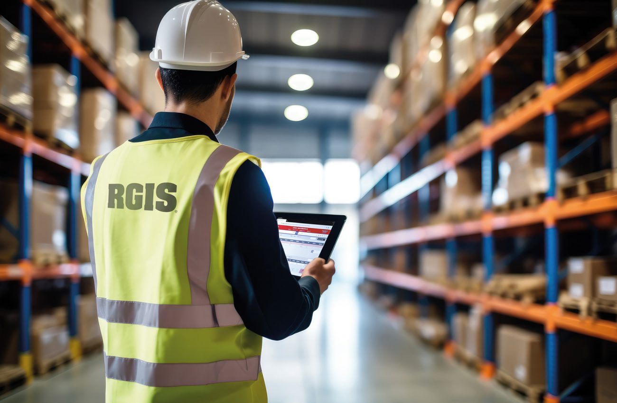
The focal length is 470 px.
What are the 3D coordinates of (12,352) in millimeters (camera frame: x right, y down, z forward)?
(-2918, 1486, 4680)

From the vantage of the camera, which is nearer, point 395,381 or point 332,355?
point 395,381

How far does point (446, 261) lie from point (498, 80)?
266 cm

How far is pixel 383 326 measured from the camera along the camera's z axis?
862 cm

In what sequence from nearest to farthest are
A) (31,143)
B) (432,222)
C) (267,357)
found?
(31,143) < (267,357) < (432,222)

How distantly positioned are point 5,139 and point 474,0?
19.0 ft

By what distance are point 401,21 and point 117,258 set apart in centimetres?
1035

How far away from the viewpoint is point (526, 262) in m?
5.59

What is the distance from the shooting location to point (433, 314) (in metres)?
7.97

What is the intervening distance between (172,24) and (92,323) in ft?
18.0

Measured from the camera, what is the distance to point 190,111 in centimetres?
146

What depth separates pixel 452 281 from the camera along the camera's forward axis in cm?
630

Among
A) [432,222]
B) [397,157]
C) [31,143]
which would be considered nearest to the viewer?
[31,143]

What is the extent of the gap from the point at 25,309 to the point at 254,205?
4.27 m

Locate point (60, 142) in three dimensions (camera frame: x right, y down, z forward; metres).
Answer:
(-2.71, -0.64, 5.18)

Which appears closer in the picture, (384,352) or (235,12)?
(384,352)

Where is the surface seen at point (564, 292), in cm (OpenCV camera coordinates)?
(217, 78, 403)

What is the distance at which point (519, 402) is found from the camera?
4.19m

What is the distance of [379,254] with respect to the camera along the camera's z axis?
13.0 meters

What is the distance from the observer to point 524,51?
4.80 meters

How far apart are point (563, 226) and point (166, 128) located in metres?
4.64

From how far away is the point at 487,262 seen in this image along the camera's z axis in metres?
5.27

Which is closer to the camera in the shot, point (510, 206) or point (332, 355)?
point (510, 206)
